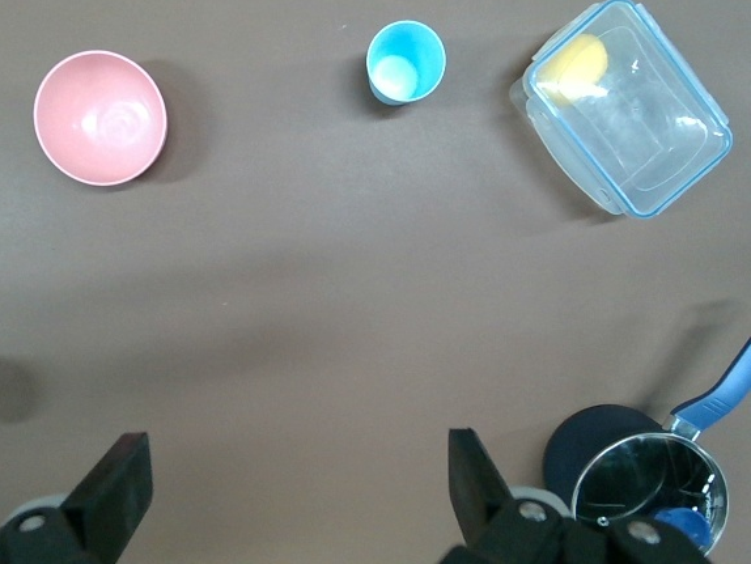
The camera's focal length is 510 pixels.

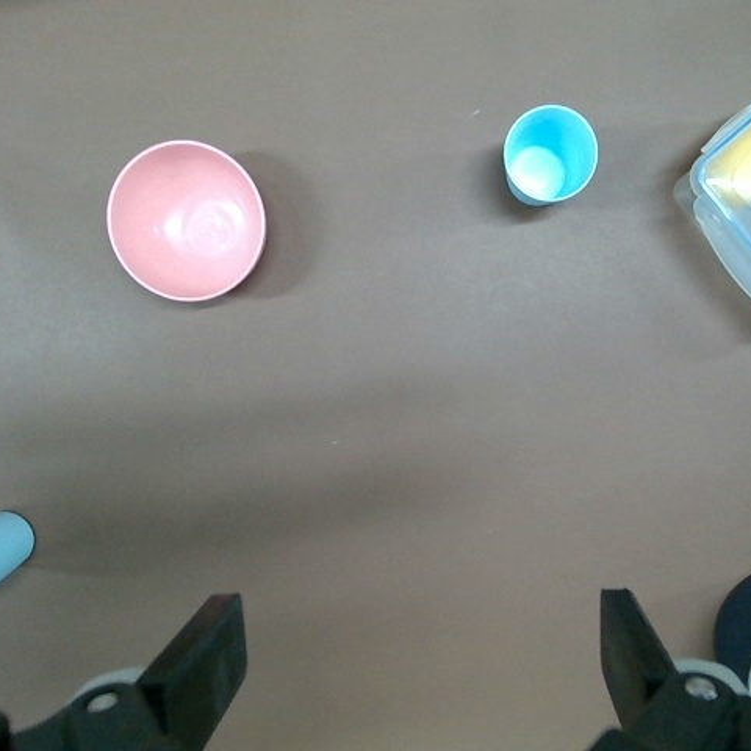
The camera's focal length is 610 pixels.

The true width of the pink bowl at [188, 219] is 13 cm.
